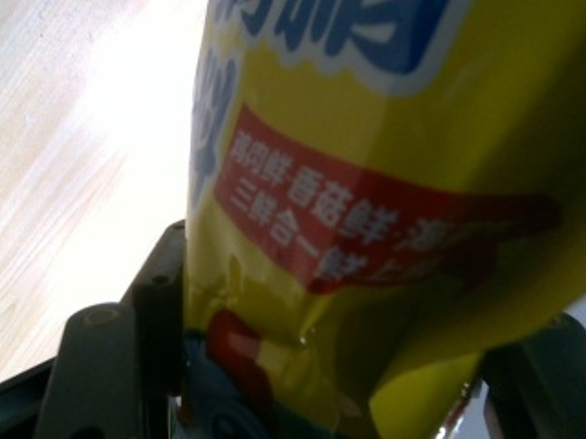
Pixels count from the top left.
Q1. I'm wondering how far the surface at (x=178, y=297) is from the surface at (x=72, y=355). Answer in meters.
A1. ~0.02 m

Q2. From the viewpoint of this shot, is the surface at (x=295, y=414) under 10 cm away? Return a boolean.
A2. true

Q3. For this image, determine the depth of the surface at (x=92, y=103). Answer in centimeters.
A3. ~21 cm

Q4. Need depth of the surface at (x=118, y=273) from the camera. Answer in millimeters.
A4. ~382 mm

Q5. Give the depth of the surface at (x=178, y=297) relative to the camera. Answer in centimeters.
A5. ~8 cm

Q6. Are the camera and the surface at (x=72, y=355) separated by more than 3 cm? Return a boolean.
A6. true

